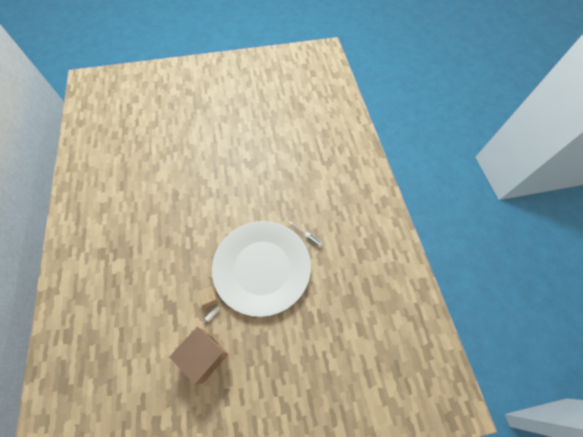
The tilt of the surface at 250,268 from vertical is 90°.
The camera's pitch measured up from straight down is 26°.
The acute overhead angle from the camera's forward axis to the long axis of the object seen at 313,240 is 52°.
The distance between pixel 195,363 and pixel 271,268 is 27.3 cm.
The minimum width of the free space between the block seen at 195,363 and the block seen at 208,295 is 5.1 cm.
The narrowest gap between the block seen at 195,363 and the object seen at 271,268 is 7.4 cm.
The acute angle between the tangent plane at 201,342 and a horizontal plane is 0°.
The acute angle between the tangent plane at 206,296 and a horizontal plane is 0°.
